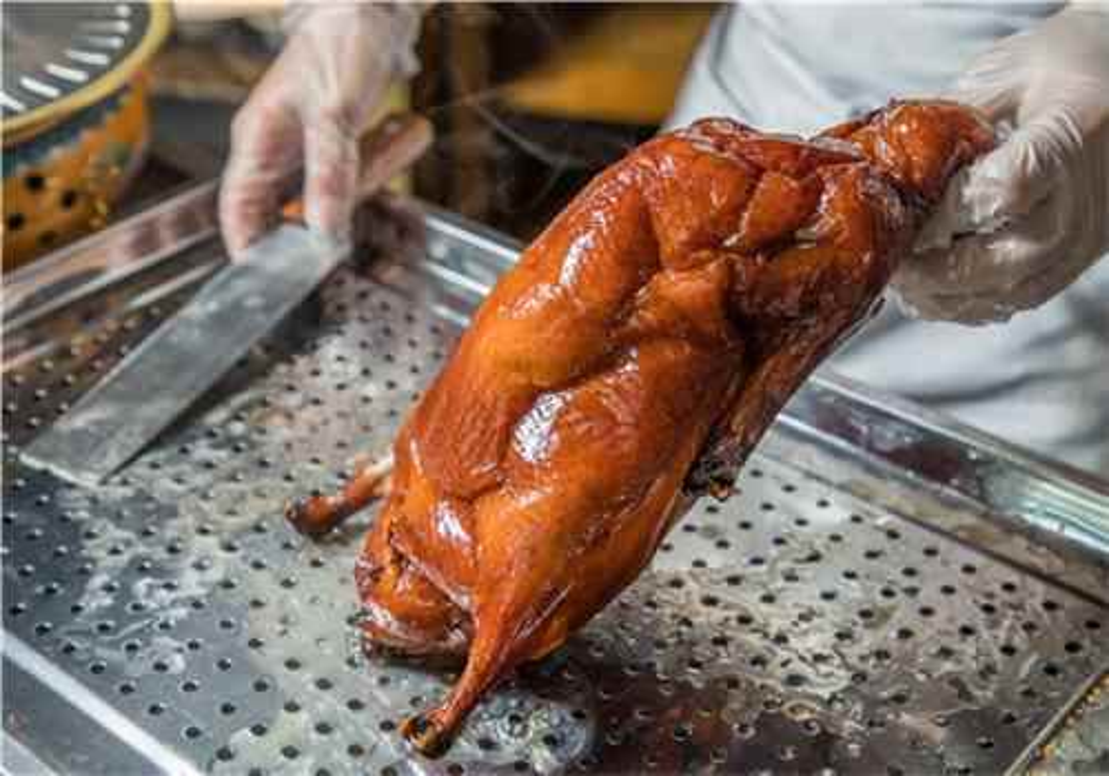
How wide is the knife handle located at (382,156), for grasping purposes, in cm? About 3.0 cm.
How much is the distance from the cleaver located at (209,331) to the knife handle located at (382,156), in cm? The distance is about 16.5 cm.
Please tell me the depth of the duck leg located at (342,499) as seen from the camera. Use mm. The depth is 1271 mm.
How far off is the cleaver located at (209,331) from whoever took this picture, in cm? 141.3 cm from the camera.
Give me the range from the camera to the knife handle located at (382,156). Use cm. Somewhere near 150.4 cm.
